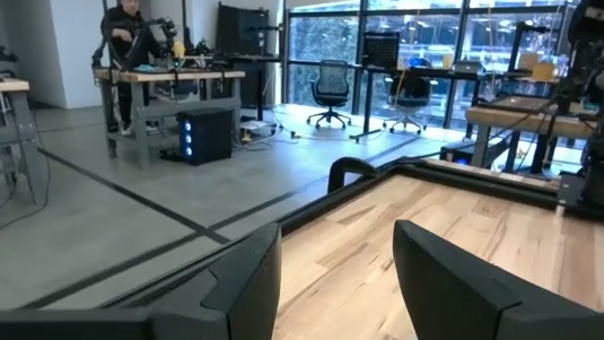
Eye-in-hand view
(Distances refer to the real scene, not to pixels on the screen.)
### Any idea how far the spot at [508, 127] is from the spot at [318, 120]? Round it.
Roughly 10 feet

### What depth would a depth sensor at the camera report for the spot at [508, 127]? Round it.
Roughly 6 feet

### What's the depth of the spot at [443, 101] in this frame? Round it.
Roughly 13 feet

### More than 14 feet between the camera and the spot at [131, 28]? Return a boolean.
False

